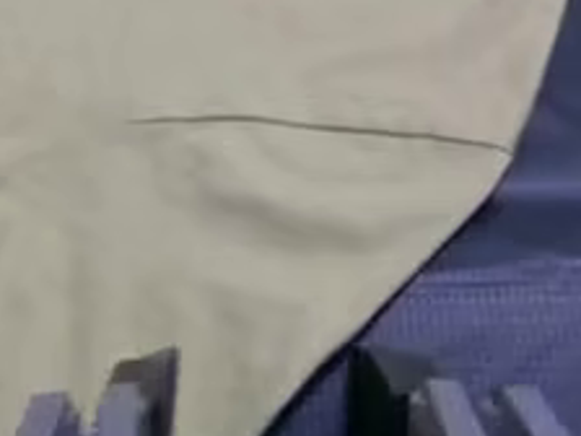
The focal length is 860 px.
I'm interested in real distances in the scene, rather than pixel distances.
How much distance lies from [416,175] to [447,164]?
12mm

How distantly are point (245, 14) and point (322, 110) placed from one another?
0.058 meters

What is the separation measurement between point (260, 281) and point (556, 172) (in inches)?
4.11

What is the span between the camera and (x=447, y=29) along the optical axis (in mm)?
320

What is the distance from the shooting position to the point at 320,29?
322mm

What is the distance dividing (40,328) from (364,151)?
0.120 m

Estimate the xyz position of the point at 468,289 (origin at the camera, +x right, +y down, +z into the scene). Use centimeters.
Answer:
(5.3, 2.1, 26.6)

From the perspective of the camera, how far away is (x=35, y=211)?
0.918ft

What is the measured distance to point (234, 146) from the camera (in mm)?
291

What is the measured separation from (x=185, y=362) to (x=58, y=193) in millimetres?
75

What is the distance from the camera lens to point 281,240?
0.271 meters

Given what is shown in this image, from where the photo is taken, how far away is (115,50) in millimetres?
320

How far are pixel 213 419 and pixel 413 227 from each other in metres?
0.086

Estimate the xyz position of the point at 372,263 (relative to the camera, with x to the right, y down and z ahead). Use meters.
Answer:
(0.025, 0.014, 0.267)

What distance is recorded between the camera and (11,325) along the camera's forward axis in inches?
10.20

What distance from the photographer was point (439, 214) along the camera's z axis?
0.275 meters

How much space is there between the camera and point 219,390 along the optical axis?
0.819 feet

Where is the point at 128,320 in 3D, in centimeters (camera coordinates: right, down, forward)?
(-5.0, 3.1, 26.0)
